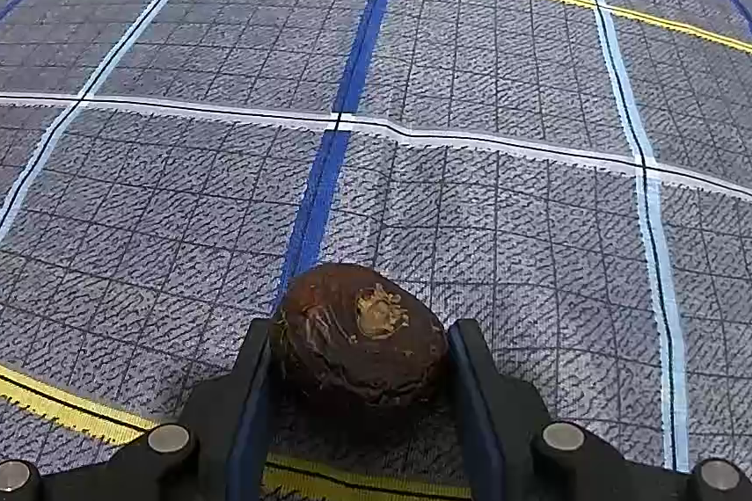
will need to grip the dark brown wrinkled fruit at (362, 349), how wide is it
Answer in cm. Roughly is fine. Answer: about 4 cm
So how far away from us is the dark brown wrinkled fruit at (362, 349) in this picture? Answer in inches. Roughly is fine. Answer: about 4 in
